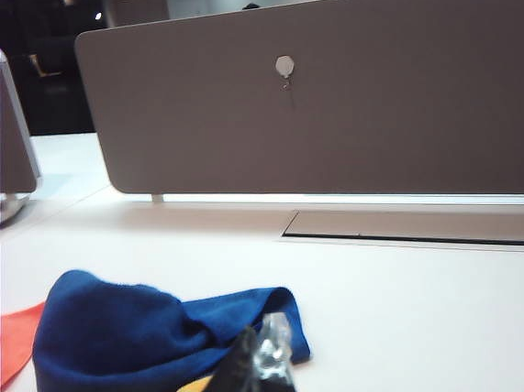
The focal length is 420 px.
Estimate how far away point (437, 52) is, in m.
0.62
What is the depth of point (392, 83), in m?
0.65
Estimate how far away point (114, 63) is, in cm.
77.6
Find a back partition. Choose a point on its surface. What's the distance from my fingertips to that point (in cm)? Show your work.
Where the fingertips would meet: at (259, 333), depth ≈ 9.6 cm
Back partition: at (367, 90), depth ≈ 66.5 cm
Forward = object depth - fingertip depth = 66.5 - 9.6 = 56.9 cm
Right of the fingertips ≈ 11.8 cm
Down from the fingertips ≈ -16.6 cm
Total distance = sqrt(forward^2 + right^2 + down^2) = sqrt(56.9^2 + 11.8^2 + (-16.6)^2) = 60.4 cm
